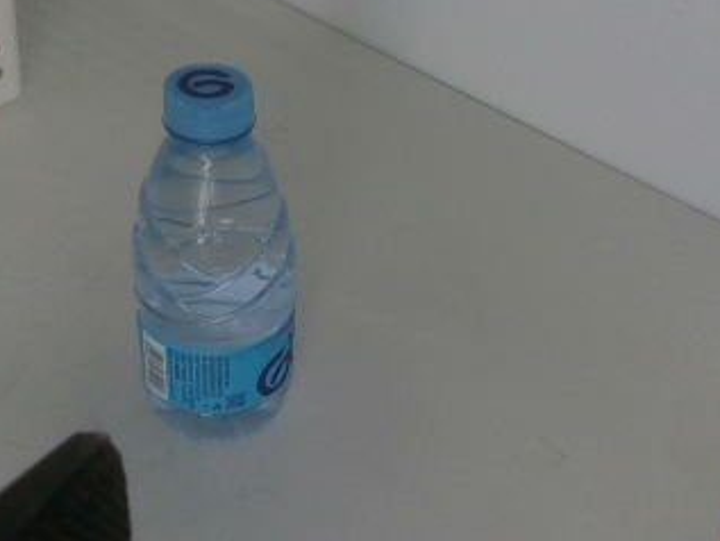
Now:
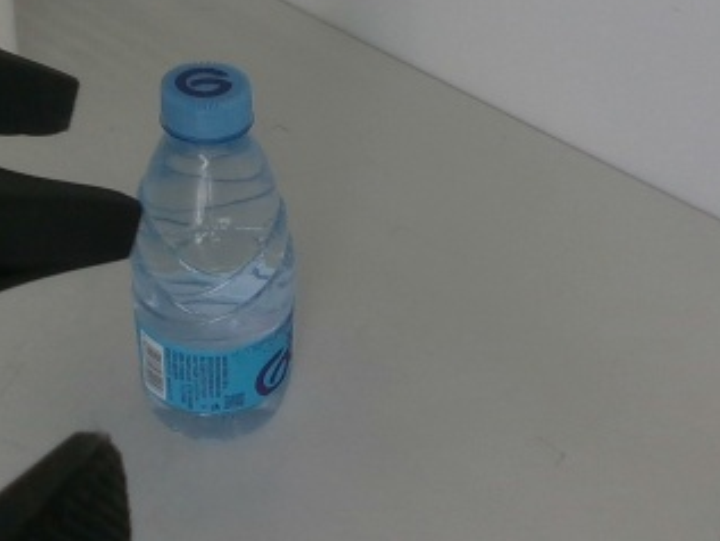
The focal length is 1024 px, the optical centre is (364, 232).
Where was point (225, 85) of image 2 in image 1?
[228, 86]
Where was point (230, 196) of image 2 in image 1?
[232, 197]
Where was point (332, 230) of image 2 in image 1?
[333, 231]
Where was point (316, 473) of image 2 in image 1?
[318, 474]
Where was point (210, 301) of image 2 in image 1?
[212, 301]
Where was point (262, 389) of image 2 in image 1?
[263, 390]
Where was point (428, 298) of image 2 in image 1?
[429, 299]
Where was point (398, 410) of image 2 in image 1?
[399, 410]
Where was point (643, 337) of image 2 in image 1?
[644, 338]
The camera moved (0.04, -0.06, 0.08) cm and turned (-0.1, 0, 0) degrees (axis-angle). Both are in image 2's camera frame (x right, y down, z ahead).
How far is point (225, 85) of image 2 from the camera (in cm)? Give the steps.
Same point in image 1: (228, 86)
Lens distortion: small
Corrected for the turn = (228, 86) rotated by (0.1, 0, 0) degrees = (228, 84)
Parallax in x = 228 - 225 = 3 px, too small to triangulate
Depth by eye ≈ 34.5 cm
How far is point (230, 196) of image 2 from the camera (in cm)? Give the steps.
Same point in image 1: (232, 197)
Lens distortion: small
Corrected for the turn = (232, 197) rotated by (0.1, 0, 0) degrees = (232, 195)
Parallax in x = 232 - 230 = 2 px, too small to triangulate
Depth by eye ≈ 35.8 cm
